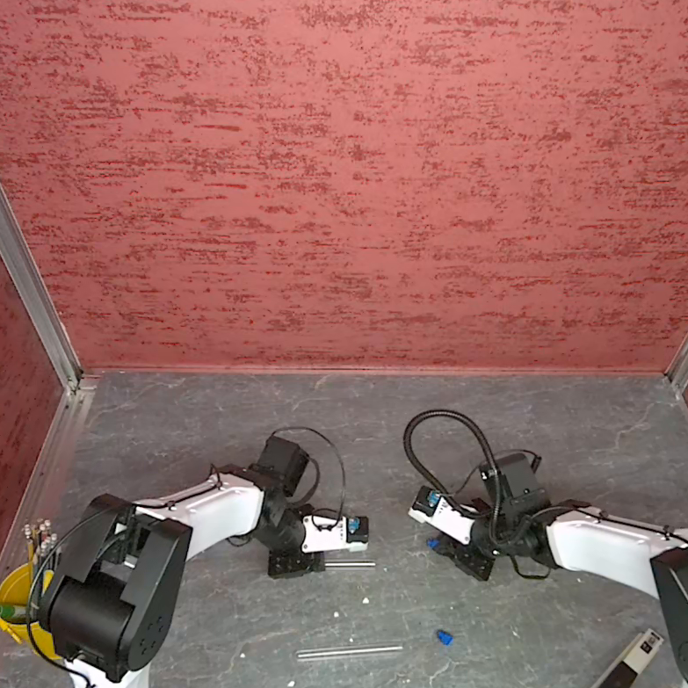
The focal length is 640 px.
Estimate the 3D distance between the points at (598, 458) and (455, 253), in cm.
43.5
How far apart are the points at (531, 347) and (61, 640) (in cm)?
96.0
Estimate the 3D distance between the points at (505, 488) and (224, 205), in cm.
60.2
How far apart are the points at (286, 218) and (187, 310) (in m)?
0.269
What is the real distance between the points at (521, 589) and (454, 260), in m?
0.537
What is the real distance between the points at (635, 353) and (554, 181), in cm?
43.4
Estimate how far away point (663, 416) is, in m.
1.197
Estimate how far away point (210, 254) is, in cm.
105.2
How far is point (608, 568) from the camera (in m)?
0.633
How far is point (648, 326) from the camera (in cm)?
117.6
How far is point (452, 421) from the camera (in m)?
0.770
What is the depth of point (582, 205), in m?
0.980
